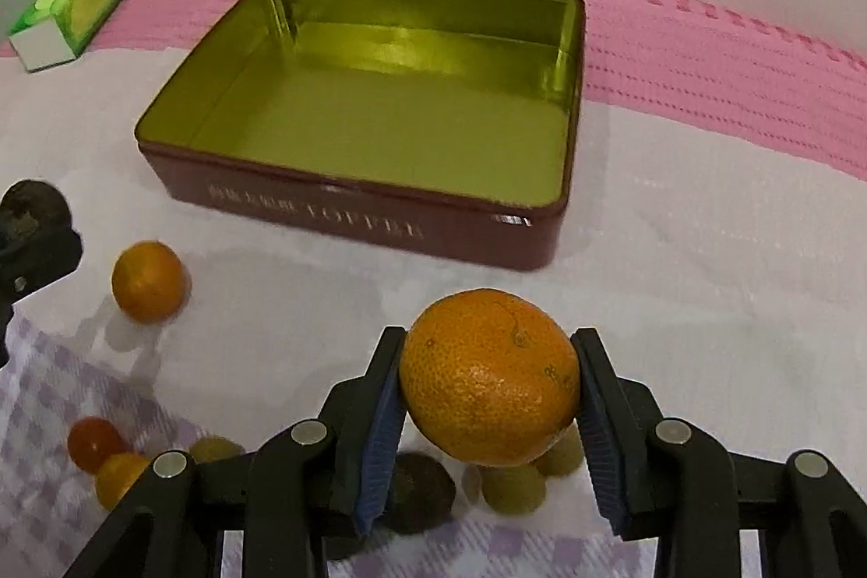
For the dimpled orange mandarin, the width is 0.037 metres.
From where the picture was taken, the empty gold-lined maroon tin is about 0.287 metres away.
